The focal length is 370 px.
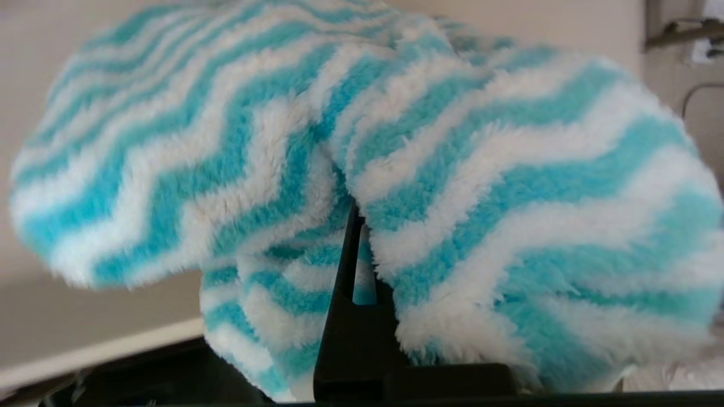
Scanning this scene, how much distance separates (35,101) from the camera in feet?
1.136

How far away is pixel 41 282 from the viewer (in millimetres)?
371

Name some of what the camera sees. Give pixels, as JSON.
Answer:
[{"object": "towel", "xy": [452, 169]}]

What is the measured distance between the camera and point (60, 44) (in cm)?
32.4

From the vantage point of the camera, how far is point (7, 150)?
35.5 cm
